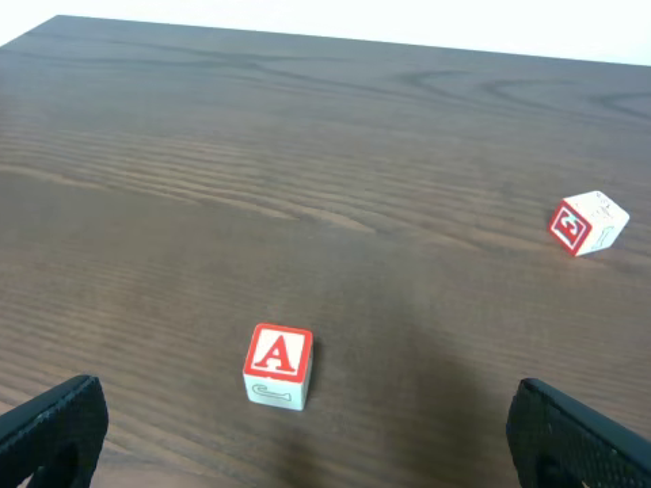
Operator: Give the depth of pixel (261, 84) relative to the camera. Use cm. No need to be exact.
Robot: 48 cm
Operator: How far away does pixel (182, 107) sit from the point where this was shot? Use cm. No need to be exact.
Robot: 44 cm
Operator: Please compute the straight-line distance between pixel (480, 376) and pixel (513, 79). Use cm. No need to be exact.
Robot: 37 cm
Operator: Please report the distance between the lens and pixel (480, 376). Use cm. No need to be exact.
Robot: 25 cm
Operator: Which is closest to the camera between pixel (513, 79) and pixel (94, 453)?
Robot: pixel (94, 453)
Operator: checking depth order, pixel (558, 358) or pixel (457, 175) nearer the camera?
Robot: pixel (558, 358)
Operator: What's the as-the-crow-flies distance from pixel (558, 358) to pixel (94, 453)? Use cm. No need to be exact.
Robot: 25 cm
